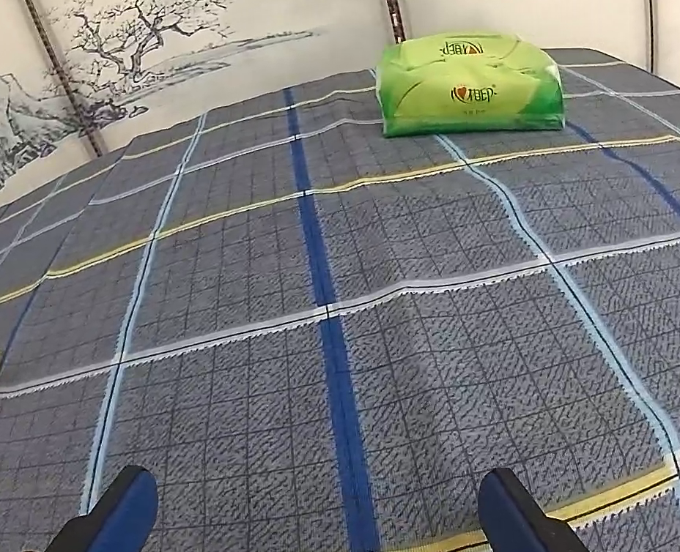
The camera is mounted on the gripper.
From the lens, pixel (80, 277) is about 28 centimeters away.
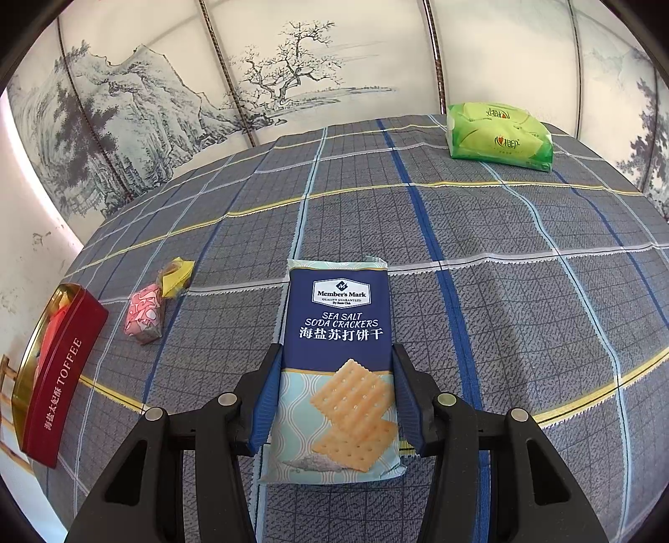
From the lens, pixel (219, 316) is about 17 centimeters away.
